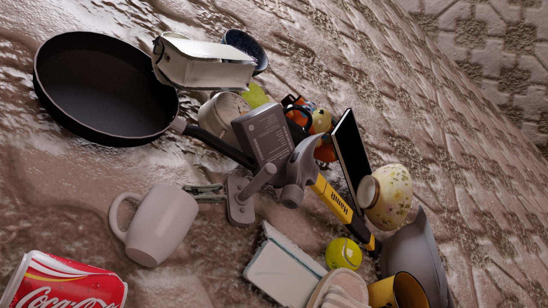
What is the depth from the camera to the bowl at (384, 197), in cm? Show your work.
Opposite edges: (385, 165), (385, 231)
Real span across the view ≈ 13.9 cm
Apparent span = 231 − 165 = 66 px
Focal length ≈ 390 px
Depth = focal length × real span / apparent span = 390 × 13.9 / 66 = 82.1 cm
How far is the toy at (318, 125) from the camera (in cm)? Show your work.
Opposite edges: (288, 94), (336, 160)
Real span across the view ≈ 18.1 cm
Apparent span = √((336 − 288)² + (160 − 94)²) = 82 px
Depth = focal length × real span / apparent span = 390 × 18.1 / 82 = 86.1 cm
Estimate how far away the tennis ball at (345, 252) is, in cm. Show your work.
Opposite edges: (324, 254), (362, 254)
Real span across the view ≈ 6.8 cm
Apparent span = 362 − 324 = 38 px
Depth = focal length × real span / apparent span = 390 × 6.8 / 38 = 69.8 cm
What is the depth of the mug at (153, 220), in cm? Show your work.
Opposite edges: (108, 213), (197, 213)
Real span across the view ≈ 11.5 cm
Apparent span = 197 − 108 = 89 px
Depth = focal length × real span / apparent span = 390 × 11.5 / 89 = 50.4 cm
